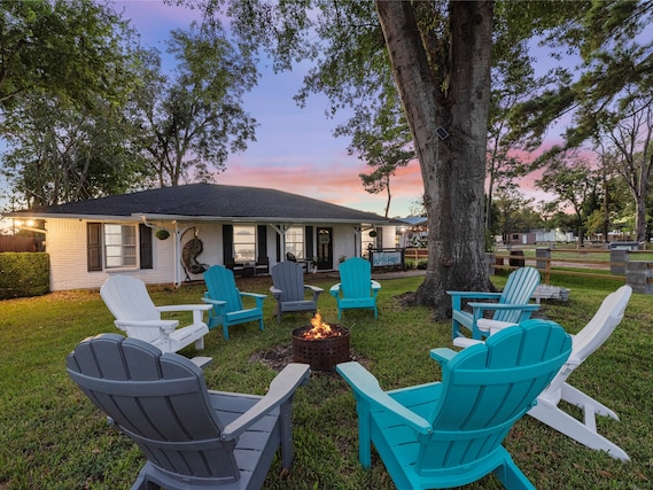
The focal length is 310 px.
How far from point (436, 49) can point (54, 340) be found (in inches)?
312

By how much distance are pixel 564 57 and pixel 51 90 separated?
1226 centimetres

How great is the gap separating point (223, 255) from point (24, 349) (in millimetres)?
6819

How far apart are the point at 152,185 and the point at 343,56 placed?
672 inches

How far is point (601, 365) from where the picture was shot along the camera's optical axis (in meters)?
3.22

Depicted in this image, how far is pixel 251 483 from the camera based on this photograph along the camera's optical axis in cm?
136

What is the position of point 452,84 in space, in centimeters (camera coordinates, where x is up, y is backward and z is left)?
(266, -523, -209)

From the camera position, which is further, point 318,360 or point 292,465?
point 318,360

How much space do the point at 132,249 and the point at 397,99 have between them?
9129 millimetres

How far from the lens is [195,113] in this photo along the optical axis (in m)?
18.4

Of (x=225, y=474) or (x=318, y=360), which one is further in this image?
(x=318, y=360)

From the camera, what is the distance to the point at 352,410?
2.47 metres

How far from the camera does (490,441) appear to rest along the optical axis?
1418 mm

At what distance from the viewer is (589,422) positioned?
84.7 inches

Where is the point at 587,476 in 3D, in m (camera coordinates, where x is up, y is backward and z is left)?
(-1.32, -1.81, -1.48)

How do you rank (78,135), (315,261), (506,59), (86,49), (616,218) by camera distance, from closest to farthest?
(86,49) < (506,59) < (315,261) < (78,135) < (616,218)

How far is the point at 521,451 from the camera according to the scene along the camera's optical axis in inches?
79.7

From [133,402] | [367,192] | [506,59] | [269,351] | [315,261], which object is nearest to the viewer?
[133,402]

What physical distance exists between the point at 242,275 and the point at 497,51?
967 centimetres

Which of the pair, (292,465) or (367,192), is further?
(367,192)

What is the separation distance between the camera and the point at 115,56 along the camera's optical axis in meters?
7.20

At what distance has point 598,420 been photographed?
7.55 ft

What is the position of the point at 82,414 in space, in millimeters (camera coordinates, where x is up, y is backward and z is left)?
(-1365, -2491, 1967)
